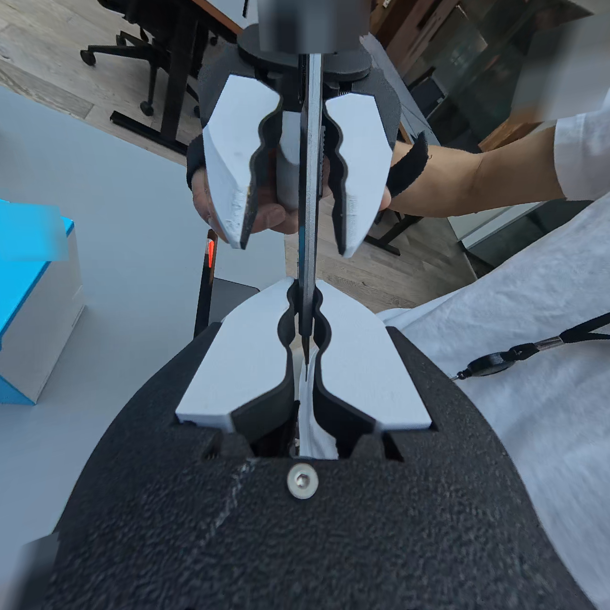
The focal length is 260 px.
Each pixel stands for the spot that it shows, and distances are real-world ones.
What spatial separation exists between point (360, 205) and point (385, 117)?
0.06 m

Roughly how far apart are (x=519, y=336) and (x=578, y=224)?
0.394 feet

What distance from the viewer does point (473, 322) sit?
25.5cm

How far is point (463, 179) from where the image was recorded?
1.019ft

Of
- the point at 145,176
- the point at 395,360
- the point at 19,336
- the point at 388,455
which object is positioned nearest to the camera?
the point at 388,455

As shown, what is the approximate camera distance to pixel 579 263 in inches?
8.52

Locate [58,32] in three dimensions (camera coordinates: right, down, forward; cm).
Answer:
(-147.7, -162.8, 153.4)

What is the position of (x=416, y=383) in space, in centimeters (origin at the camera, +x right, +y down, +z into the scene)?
(3.1, 2.2, 7.3)

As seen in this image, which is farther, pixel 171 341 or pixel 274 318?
pixel 171 341

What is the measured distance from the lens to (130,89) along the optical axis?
164.9 cm

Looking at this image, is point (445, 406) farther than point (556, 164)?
No

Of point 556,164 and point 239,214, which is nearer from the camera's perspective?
point 239,214

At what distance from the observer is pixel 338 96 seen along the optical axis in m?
0.12

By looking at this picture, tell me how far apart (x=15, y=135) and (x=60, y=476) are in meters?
0.50

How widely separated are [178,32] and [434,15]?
21.526ft

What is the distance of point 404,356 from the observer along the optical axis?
0.08 meters

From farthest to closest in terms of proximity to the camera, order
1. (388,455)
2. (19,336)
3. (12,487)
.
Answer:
(12,487), (19,336), (388,455)

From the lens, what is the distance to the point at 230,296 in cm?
48.5

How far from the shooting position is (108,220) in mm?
422

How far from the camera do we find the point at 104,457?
2.16 inches

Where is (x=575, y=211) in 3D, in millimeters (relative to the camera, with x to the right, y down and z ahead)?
(3175, -1102, 3051)

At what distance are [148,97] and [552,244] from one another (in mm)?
2170

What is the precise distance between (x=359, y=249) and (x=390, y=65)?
2827 millimetres
